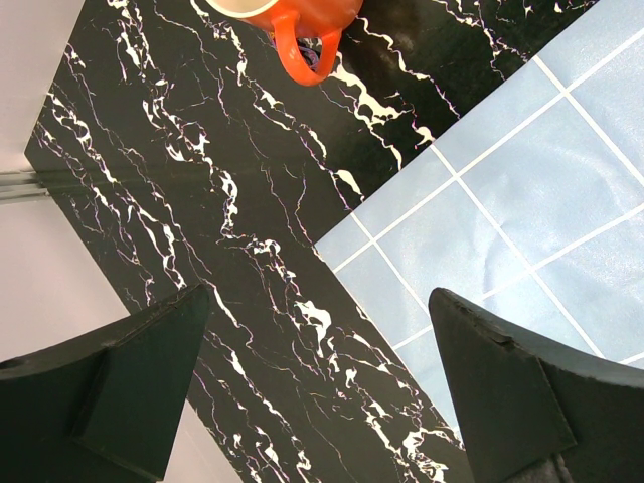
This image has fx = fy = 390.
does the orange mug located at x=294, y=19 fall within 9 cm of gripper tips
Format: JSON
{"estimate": false}
